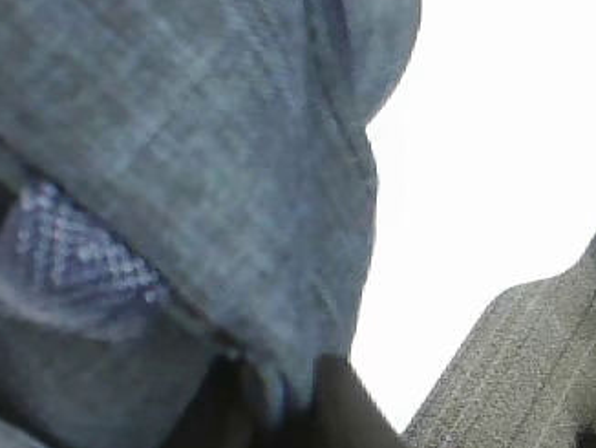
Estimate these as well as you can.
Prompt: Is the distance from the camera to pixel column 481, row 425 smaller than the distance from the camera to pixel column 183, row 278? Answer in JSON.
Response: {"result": false}

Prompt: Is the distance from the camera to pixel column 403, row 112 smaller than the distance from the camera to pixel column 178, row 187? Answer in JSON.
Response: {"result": false}

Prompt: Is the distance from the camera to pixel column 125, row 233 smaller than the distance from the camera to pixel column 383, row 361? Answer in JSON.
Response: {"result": true}

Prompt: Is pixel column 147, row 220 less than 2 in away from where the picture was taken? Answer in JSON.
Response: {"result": false}

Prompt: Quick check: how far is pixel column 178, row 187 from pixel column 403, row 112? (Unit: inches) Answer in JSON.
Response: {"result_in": 10.9}

